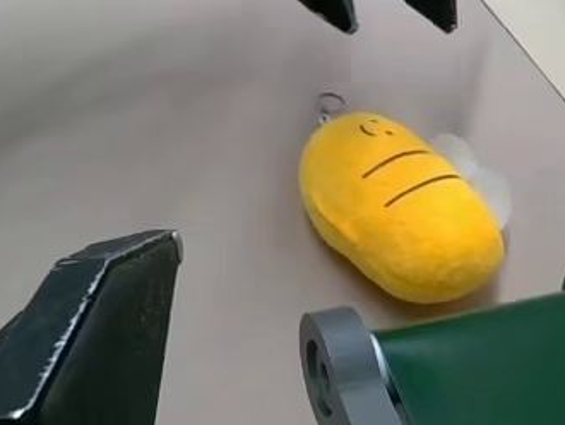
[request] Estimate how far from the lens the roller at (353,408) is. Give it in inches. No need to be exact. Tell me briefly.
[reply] From the lens, the roller at (353,408) is about 7in away.
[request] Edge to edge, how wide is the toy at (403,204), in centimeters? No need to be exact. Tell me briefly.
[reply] A gripper closing on the toy at (403,204) needs an opening of about 6cm.
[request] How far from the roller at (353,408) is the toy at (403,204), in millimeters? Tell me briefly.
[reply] The vector from the toy at (403,204) to the roller at (353,408) has a length of 105mm.
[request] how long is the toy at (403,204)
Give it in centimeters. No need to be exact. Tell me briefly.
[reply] The longest side of the toy at (403,204) is approximately 10cm.
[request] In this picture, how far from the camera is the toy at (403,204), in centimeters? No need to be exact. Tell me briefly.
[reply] The depth of the toy at (403,204) is 27cm.
